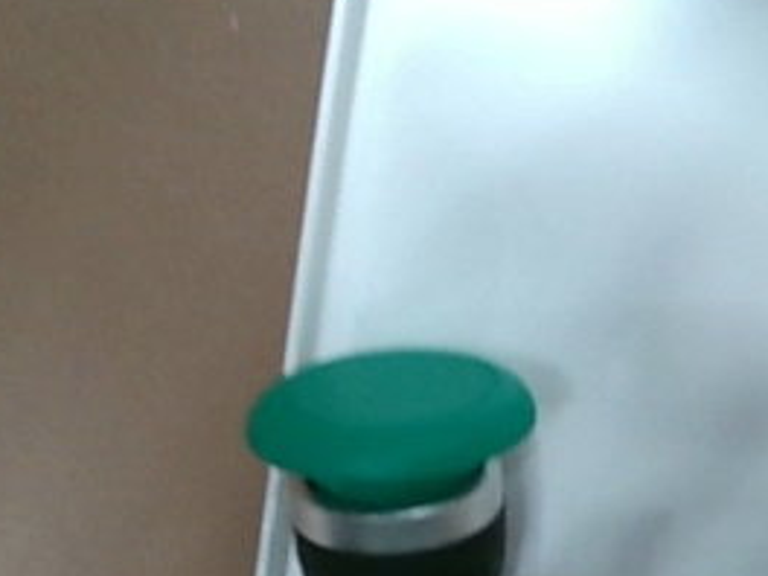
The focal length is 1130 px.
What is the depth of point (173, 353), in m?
0.255
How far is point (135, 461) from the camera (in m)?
0.264
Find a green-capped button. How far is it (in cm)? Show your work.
Location: (391, 432)
Endpoints: (248, 430), (530, 430)
Size in the image = 530 - 248 = 282 px
Physical size ≈ 4.9 cm
Depth = focal length · physical size / size in the image = 1130 · 4.9 / 282 = 19.6 cm
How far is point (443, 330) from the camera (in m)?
0.232
